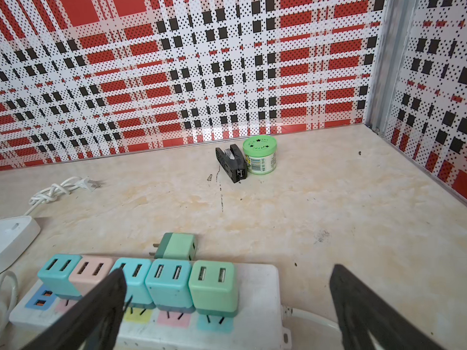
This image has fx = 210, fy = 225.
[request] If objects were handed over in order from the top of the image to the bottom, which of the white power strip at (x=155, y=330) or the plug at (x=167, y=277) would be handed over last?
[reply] the white power strip
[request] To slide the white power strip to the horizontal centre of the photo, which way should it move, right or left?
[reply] right
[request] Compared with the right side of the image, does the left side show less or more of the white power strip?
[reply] more
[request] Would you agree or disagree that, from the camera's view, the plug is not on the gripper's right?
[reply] agree
